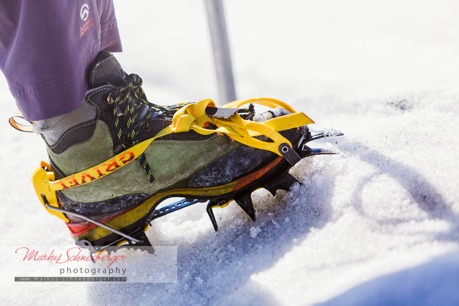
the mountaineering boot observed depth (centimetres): 55
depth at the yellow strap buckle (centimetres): 55
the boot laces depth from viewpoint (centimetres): 54
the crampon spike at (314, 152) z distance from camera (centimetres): 57
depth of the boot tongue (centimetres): 53
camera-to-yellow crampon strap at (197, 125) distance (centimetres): 55
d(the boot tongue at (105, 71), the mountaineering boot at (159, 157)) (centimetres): 10
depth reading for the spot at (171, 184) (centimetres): 56
